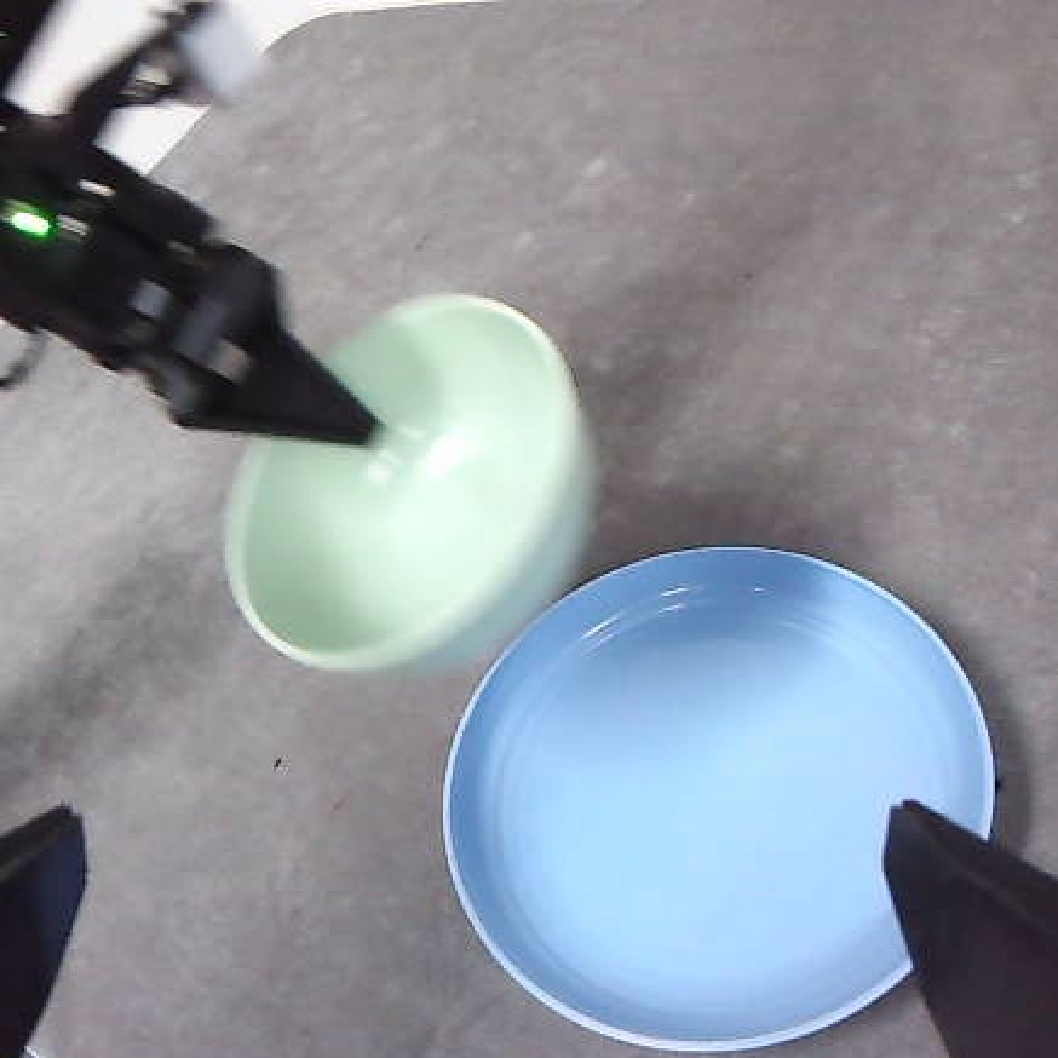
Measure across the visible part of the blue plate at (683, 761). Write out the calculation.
True span: about 19.5 cm
Opposite edges: (584, 1023), (839, 569)
Span in the image = sqrt((839 - 584)^2 + (1023 - 569)^2) = 521 px
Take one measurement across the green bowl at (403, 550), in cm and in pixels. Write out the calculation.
True span: about 14.2 cm
Opposite edges: (257, 631), (567, 372)
Span in the image = sqrt((567 - 257)^2 + (631 - 372)^2) = 404 px
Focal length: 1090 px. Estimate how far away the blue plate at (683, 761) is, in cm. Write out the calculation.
Distance from the camera = focal length * true span / span in the image = 1090 * 19.5 / 521 = 40.8 cm
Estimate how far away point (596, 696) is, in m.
0.453
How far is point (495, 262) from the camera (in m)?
0.671
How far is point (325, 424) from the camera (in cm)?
40.9
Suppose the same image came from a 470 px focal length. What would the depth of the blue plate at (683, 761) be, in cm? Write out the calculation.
Distance from the camera = focal length * true span / span in the image = 470 * 19.5 / 521 = 17.6 cm
